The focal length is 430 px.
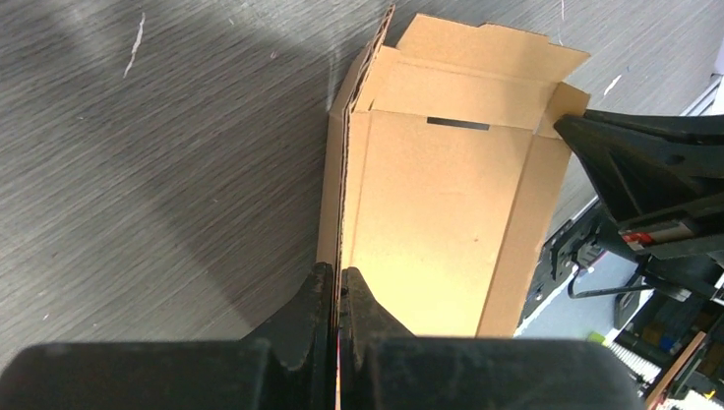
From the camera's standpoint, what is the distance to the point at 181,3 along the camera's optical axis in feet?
0.559

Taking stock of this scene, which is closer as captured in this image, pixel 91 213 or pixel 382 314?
pixel 382 314

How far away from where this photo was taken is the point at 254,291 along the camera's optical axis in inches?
10.13

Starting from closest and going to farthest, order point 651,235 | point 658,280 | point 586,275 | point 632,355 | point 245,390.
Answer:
point 245,390
point 651,235
point 658,280
point 586,275
point 632,355

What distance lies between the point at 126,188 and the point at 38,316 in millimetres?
71

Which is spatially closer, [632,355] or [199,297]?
[199,297]

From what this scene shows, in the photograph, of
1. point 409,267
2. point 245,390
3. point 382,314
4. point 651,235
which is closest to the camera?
point 245,390

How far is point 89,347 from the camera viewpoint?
0.032 meters

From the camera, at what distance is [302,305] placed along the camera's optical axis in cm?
9.8

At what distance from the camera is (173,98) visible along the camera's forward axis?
183 mm

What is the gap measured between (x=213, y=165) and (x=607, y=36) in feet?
1.240

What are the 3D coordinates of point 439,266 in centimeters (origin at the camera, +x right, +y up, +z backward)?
(5.8, -4.7, -32.2)

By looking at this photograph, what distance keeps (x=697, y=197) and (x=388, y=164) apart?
0.553ft

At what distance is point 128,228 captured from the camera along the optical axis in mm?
192

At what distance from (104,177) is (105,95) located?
0.035 metres

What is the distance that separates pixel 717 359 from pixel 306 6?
630.2 cm

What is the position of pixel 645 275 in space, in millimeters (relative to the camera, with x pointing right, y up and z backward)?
(331, -83, -508)

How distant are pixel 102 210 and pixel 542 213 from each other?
0.287 m

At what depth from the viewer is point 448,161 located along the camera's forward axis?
0.299m

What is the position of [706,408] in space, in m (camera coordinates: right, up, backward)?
(2.164, -1.282, -2.724)

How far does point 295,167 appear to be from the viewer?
9.41 inches

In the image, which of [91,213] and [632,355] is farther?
[632,355]

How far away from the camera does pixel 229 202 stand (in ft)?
0.725
